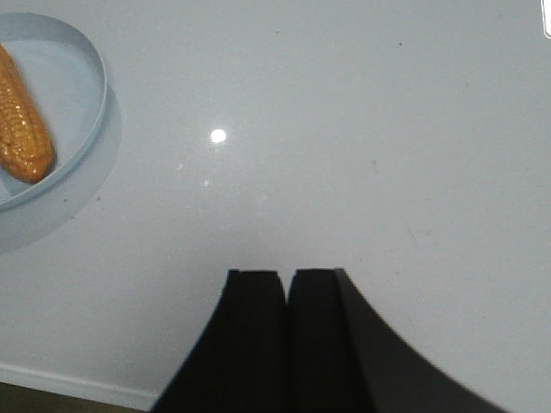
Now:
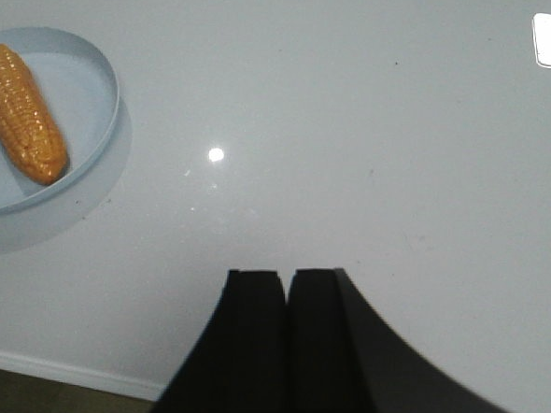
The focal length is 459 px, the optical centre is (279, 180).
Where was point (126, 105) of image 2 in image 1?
[115, 95]
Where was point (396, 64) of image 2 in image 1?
[400, 45]
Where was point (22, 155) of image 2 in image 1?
[5, 153]
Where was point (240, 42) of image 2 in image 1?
[234, 25]
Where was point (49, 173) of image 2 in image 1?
[34, 171]
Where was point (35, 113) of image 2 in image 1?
[18, 107]
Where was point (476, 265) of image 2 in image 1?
[486, 261]
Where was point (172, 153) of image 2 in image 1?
[164, 146]
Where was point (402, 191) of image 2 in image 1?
[408, 182]
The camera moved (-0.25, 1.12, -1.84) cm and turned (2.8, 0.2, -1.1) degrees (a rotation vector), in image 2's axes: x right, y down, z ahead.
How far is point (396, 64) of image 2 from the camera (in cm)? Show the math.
Same point in image 1: (400, 45)
Lens distortion: small
Without the rotation = (400, 45) rotated by (-2.8, -0.2, 1.1) degrees = (399, 71)
Shift in y = 71 - 64 = 7 px, too small to triangulate
Depth by eye ≈ 41.3 cm
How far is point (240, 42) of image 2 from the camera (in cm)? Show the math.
Same point in image 1: (234, 25)
Lens distortion: small
Without the rotation = (234, 25) rotated by (-2.8, -0.2, 1.1) degrees = (236, 49)
Shift in y = 49 - 42 = 7 px, too small to triangulate
Depth by eye ≈ 42.7 cm
